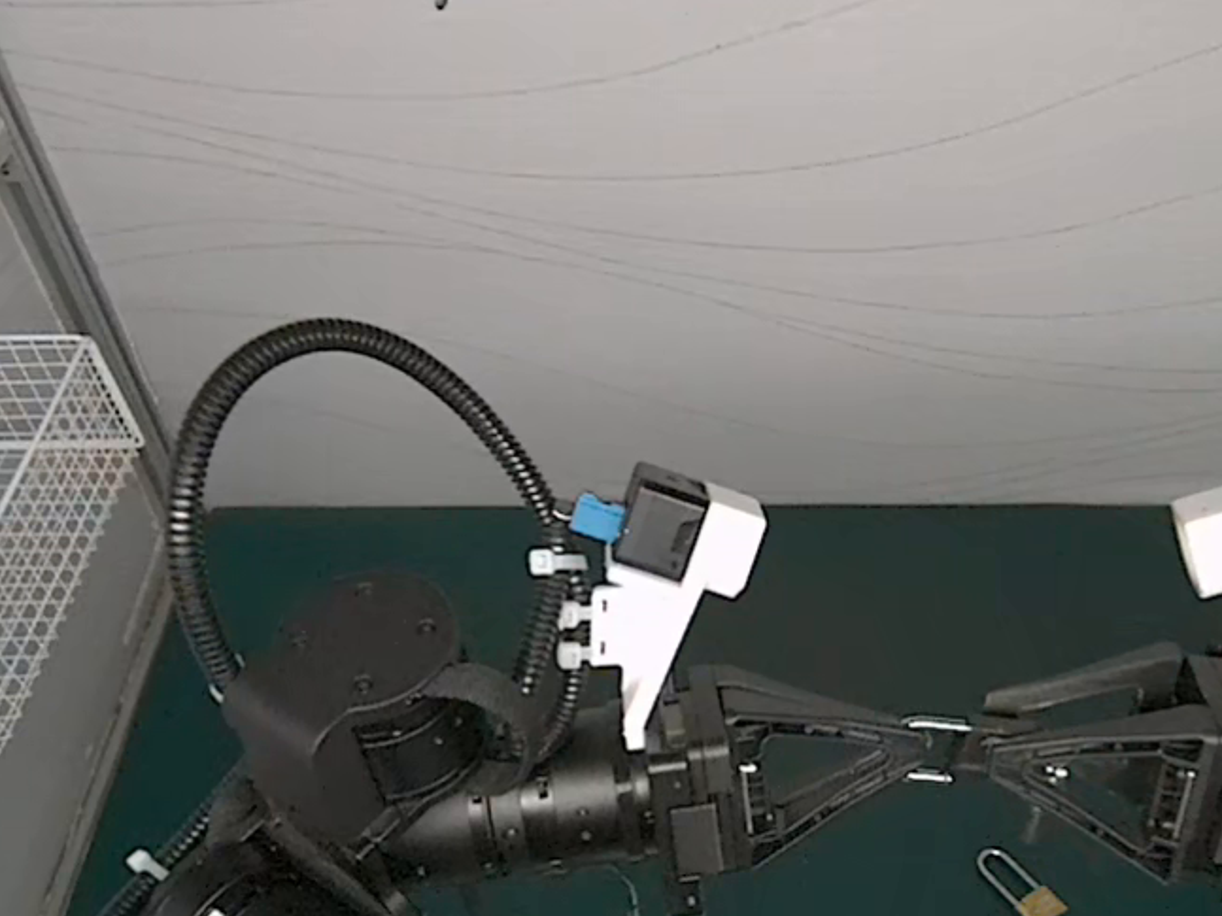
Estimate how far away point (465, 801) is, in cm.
45.6
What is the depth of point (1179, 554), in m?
0.493
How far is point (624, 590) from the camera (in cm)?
46.8
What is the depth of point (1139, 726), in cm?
49.2
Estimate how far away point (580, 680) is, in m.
0.487
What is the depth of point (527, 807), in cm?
47.7
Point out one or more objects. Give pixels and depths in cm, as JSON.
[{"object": "brass padlock", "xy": [1034, 899], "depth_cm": 98.0}]
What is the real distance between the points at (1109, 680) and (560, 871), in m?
0.223
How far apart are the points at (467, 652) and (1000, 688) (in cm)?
22.0
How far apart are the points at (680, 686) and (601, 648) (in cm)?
6.1
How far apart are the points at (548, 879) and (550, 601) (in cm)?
10.4
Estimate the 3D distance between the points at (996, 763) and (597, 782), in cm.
14.6
